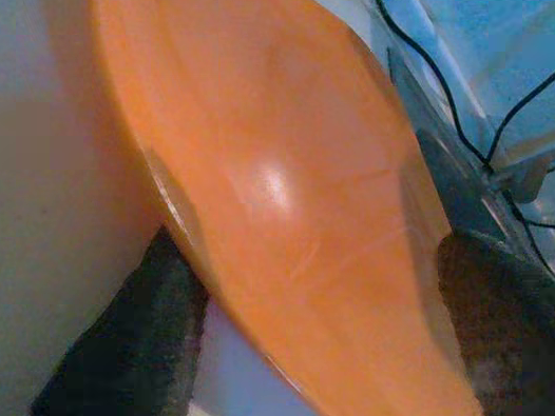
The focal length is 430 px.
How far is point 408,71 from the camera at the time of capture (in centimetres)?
41.7

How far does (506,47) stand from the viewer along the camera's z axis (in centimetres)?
46.1

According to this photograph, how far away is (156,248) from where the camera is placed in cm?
7.7

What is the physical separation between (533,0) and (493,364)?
47.2cm

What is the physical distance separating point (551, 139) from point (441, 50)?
19.5cm

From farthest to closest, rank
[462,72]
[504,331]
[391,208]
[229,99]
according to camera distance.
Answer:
[462,72]
[391,208]
[229,99]
[504,331]

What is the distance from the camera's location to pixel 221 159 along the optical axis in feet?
0.376

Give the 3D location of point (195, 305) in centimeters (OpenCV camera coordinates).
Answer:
(-1.4, 1.7, 7.4)

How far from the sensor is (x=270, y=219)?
4.87 inches

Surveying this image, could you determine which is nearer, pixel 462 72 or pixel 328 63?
pixel 328 63

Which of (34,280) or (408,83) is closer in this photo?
(34,280)

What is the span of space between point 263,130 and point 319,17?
10.4 cm

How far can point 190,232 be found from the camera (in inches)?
3.06

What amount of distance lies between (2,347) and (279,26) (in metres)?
0.158

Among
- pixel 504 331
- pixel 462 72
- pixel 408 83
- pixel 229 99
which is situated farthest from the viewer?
pixel 462 72

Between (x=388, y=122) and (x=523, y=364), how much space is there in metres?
0.188

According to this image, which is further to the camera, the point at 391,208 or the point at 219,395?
the point at 391,208

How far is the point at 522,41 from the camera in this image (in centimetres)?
45.2

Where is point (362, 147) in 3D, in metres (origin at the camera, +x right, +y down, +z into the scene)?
(0.042, -0.030, 0.211)

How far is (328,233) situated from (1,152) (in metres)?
0.096

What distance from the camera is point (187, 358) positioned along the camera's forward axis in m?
0.069

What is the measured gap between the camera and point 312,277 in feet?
0.407

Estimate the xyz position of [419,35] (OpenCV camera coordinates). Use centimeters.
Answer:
(15.2, -18.5, 45.5)
